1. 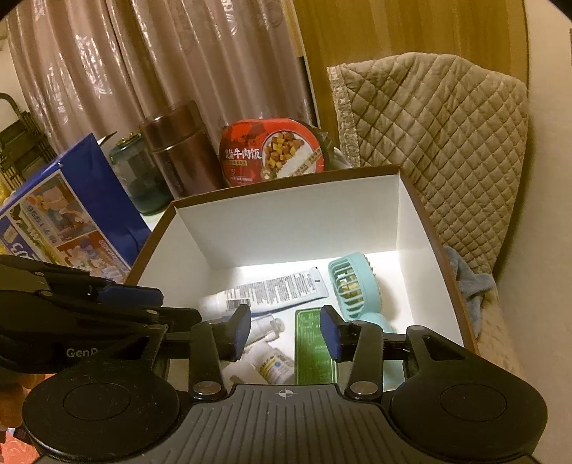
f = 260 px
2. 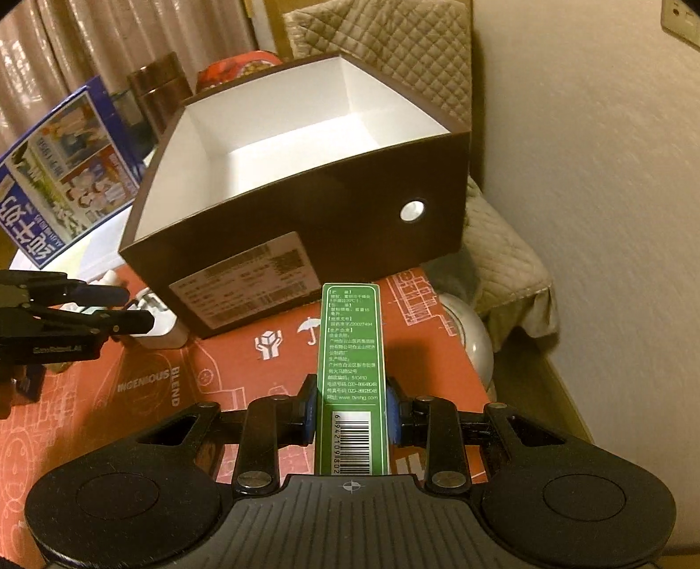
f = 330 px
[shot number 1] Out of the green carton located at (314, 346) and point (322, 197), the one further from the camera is point (322, 197).
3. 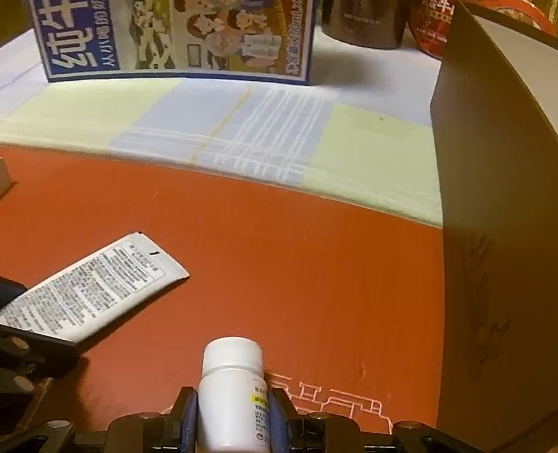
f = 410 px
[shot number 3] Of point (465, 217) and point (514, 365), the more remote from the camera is point (465, 217).
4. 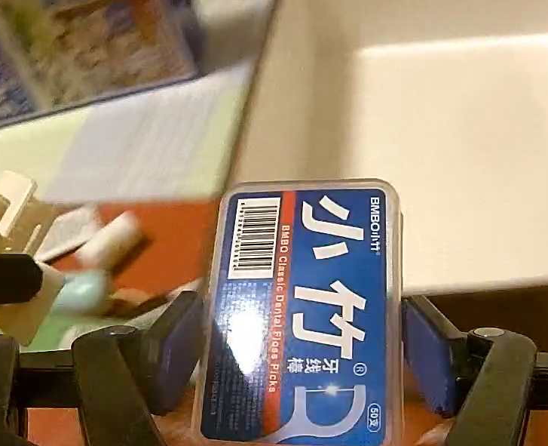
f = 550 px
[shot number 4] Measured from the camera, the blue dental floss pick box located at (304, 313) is 13.0 cm away.
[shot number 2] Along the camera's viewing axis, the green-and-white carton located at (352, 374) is 12.9 cm out.
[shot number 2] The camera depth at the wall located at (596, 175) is 50.1 cm.
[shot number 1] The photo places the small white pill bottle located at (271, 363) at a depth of 21.6 cm.
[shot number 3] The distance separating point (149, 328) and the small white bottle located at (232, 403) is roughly 8.3 cm.
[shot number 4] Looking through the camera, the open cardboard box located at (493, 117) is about 41.6 cm away.
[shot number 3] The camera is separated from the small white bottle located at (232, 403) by 11.8 cm.
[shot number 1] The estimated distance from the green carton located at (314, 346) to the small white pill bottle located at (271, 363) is 5.1 cm.
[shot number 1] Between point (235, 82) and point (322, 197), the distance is 116.0 cm.
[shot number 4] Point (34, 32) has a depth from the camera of 49.3 cm.
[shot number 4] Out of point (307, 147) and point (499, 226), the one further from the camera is point (307, 147).
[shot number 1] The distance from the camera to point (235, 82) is 110.5 cm.
